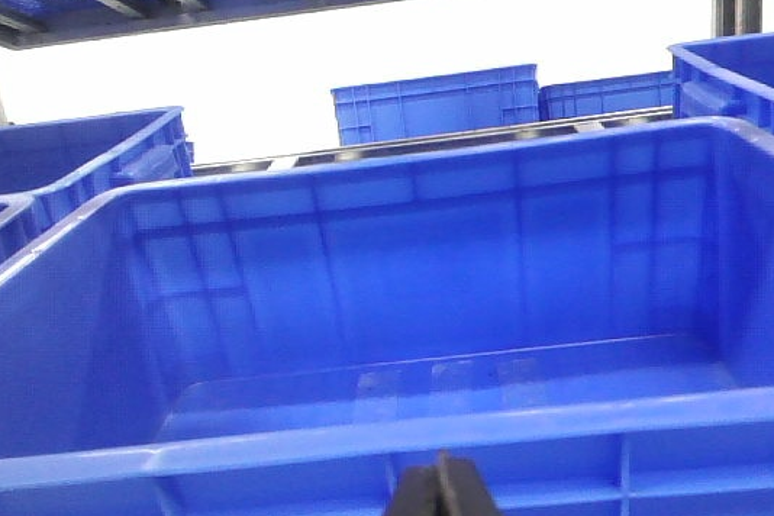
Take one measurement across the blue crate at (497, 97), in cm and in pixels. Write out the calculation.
Actual size ≈ 42.9 cm
Opposite edges: (337, 117), (538, 92)
Size in pixels = √((538 − 337)² + (117 − 92)²) = 203 px
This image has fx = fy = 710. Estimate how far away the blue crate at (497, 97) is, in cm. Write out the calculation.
Depth = focal length × actual size / size in pixels = 710 × 42.9 / 203 = 150.0 cm
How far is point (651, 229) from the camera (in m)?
0.504
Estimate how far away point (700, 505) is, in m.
0.220
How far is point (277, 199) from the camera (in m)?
0.495
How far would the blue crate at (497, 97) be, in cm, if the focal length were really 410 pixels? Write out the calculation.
Depth = focal length × actual size / size in pixels = 410 × 42.9 / 203 = 86.6 cm
